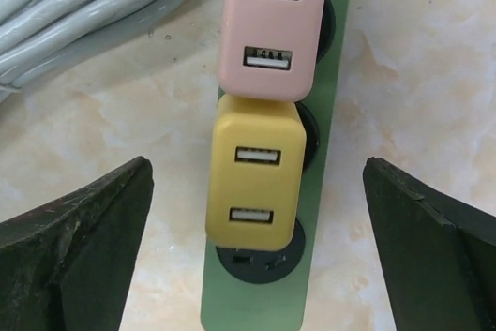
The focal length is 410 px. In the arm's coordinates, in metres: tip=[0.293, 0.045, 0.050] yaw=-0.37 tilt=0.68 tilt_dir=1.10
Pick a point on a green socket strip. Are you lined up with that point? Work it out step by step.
Green socket strip: at (245, 308)
Where the gripper would land if lowered vertically: (260, 167)
Gap right in the image ≈ -0.006 m
Gap up in the image ≈ -0.073 m
Image right, in the arm's axes = (cos(yaw), sin(yaw)) = (cos(-0.37), sin(-0.37)) = (0.932, -0.362)
Image up, in the arm's axes = (-sin(yaw), cos(yaw)) = (0.362, 0.932)
Move = gap right × image right + gap up × image up = -0.006 × (0.932, -0.362) + (-0.073) × (0.362, 0.932) = (-0.032, -0.066) m
New position = tip + move = (0.293, 0.045) + (-0.032, -0.066) = (0.261, -0.021) m
Distance to move = √((-0.032)² + (-0.066)²) = 0.073 m
Lined up (within 0.02 m)? 0.073 ≥ 0.02, so no
